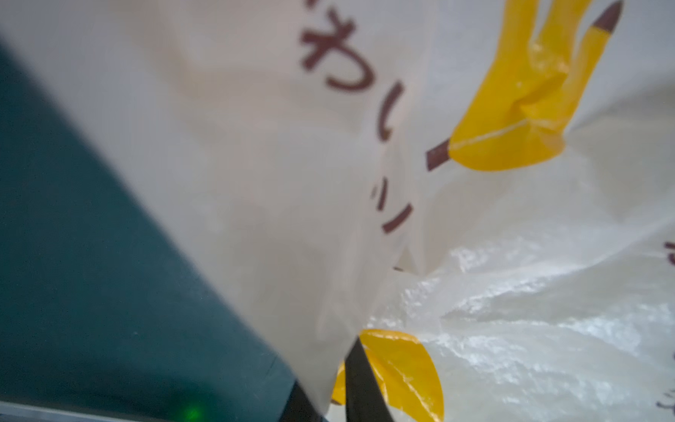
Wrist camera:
Can you tell how far point <140, 263> is from the camera?
A. 0.21m B. 0.12m
Answer: A
Can you tell how far point <153, 266> is from the camera?
A. 0.21m B. 0.42m C. 0.82m
Answer: A
Can you tell how far point <193, 320> is from the camera?
A. 0.22m B. 0.12m
Answer: A
Can you tell how far point <90, 406> is from the camera?
A. 0.22m B. 0.07m C. 0.13m
Answer: A
Can you tell how far point <111, 211> is from the camera?
A. 0.20m B. 0.11m
Answer: A
